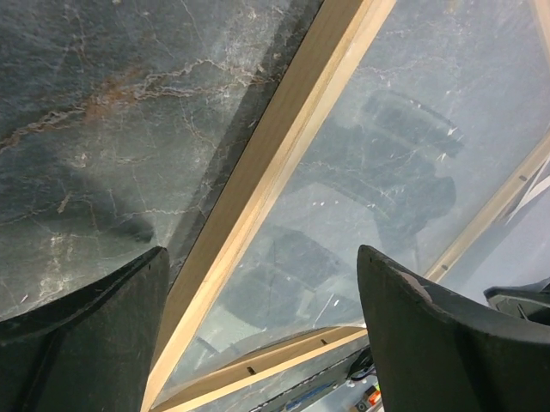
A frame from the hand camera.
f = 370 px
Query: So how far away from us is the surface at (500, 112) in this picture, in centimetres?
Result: 29.5cm.
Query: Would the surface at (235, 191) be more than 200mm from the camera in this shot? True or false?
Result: False.
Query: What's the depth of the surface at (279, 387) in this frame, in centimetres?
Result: 41.9cm.
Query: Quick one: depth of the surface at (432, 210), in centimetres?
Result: 34.9cm.
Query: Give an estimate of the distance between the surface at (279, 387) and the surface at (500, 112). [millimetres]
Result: 352mm.
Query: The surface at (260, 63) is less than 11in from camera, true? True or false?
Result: True.
